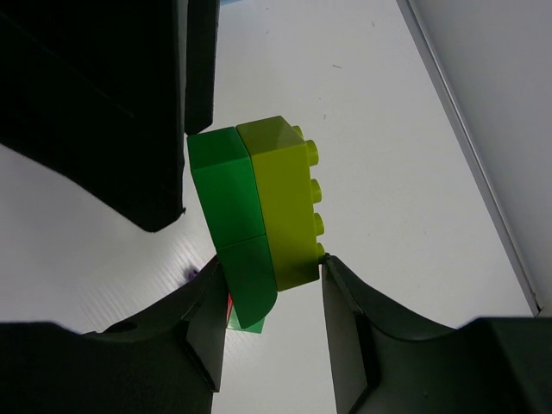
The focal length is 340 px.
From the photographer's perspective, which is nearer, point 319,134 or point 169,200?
point 169,200

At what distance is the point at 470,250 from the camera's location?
0.541 m

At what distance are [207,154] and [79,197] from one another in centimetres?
25.3

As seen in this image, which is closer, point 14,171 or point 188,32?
point 188,32

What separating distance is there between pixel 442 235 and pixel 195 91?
0.467 meters

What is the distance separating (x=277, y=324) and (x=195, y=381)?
1.047 ft

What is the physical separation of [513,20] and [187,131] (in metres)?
0.504

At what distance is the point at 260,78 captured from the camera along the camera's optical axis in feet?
1.271

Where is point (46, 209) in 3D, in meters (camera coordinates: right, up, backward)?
(-0.208, 0.002, -0.295)

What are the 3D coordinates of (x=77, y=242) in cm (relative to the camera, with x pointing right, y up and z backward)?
(-18.6, -2.9, -30.5)

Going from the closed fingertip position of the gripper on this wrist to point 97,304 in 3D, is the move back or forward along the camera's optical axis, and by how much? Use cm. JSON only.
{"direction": "forward", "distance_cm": 16.2}

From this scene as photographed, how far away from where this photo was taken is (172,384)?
6.6 cm

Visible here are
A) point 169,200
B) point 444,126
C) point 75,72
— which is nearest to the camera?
point 75,72

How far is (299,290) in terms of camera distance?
40.4 cm

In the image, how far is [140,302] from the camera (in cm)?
32.7

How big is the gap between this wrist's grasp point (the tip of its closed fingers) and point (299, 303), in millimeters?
270

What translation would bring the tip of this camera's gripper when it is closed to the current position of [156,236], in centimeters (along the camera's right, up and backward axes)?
(-12.2, -0.4, -18.6)

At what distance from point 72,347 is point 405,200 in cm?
48.6

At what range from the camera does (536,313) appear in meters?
0.641

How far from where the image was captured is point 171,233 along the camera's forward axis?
13.43 inches

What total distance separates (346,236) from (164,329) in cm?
38.2

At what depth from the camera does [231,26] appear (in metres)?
0.373

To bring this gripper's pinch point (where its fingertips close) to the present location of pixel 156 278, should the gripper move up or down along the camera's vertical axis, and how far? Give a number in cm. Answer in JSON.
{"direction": "down", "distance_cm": 4.5}

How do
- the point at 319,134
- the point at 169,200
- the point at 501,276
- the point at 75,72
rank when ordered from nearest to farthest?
the point at 75,72
the point at 169,200
the point at 319,134
the point at 501,276

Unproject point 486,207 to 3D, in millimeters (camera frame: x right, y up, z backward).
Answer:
(348, 7, -573)

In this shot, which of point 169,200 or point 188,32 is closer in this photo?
point 169,200

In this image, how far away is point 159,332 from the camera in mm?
66
